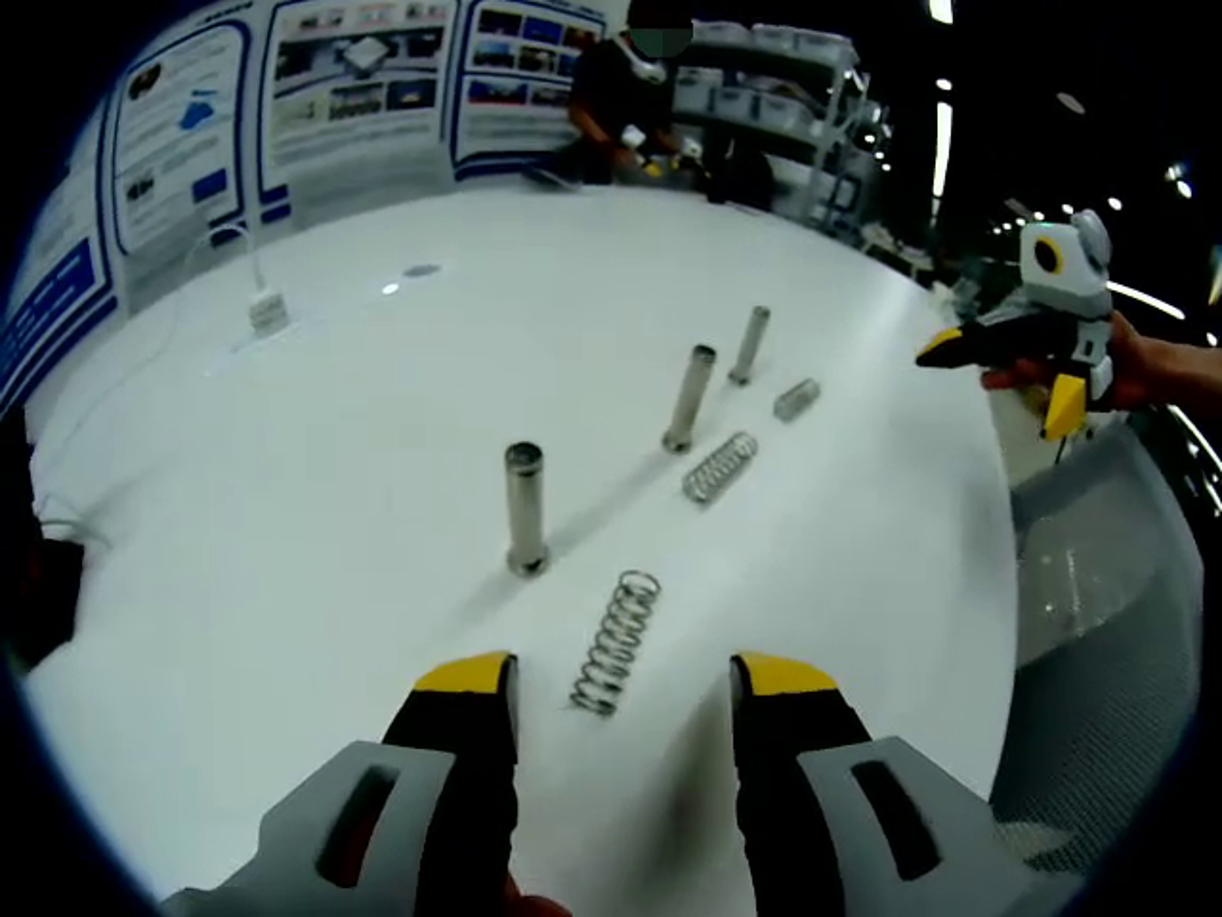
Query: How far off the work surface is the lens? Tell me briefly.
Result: It's 13.9 centimeters up.
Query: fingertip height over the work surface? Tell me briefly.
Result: The tips are 1.8 centimeters up.
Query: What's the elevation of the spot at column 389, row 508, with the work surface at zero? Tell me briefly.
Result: It's 0.0 centimeters up.
